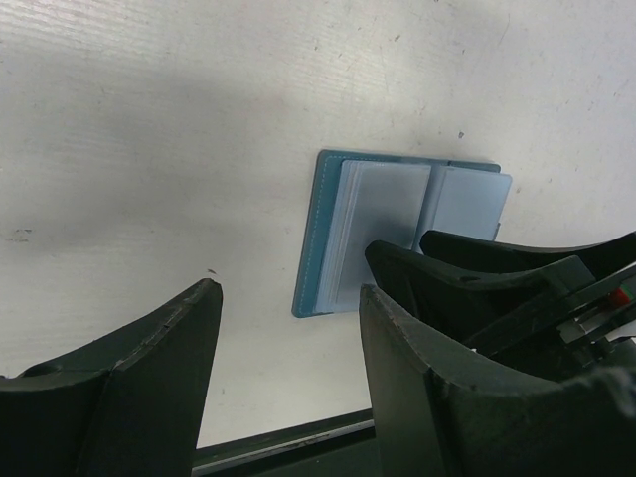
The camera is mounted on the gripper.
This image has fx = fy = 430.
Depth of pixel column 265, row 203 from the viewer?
I'd say 22.8 cm.
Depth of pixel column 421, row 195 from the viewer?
I'd say 27.3 cm.
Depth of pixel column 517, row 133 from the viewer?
I'd say 32.4 cm.
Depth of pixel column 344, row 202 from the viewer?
I'd say 24.5 cm.
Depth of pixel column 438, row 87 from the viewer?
I'd say 26.6 cm.
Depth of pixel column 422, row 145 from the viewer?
I'd say 27.6 cm.
